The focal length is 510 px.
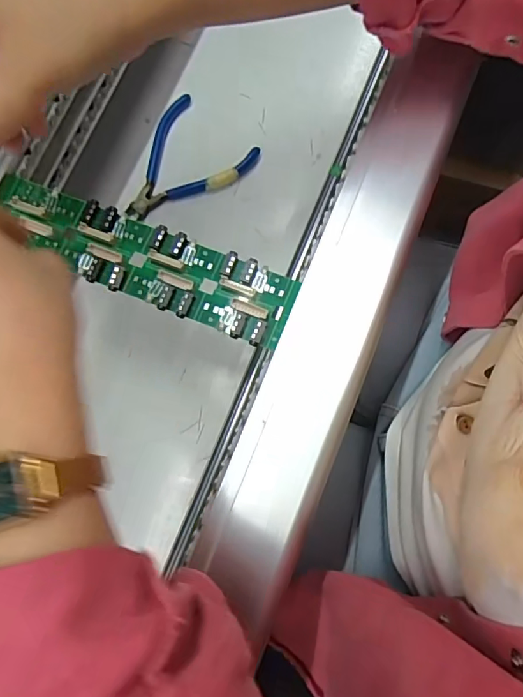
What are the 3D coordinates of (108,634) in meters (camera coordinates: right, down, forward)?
(-0.042, 0.078, 0.142)

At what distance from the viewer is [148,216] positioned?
0.408m

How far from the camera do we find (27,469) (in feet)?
0.484

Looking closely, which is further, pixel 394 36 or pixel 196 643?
pixel 394 36

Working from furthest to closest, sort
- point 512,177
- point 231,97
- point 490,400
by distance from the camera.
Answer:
point 512,177
point 231,97
point 490,400

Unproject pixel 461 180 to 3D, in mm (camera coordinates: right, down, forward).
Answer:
(348, -291, 869)

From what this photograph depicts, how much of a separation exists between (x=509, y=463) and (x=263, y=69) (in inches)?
14.08

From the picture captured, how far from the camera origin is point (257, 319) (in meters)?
0.275

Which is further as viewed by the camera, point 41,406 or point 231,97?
point 231,97

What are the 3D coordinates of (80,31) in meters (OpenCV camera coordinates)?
(-0.073, -0.128, 0.209)

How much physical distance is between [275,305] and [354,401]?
0.226 ft

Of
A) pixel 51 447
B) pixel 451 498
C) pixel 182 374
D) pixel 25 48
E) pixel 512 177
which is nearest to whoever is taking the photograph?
pixel 51 447

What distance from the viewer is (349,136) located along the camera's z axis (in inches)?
14.01

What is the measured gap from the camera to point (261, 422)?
0.262 metres

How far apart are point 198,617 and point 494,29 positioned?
0.967 feet

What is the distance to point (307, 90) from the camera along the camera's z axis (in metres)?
0.425

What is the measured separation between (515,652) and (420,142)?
0.256 m

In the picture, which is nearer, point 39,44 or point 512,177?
point 39,44

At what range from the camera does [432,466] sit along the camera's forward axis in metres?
0.290

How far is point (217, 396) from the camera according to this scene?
378mm

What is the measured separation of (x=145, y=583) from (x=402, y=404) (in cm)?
28.5

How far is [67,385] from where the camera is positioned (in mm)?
169

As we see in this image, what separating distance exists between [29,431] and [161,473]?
219mm
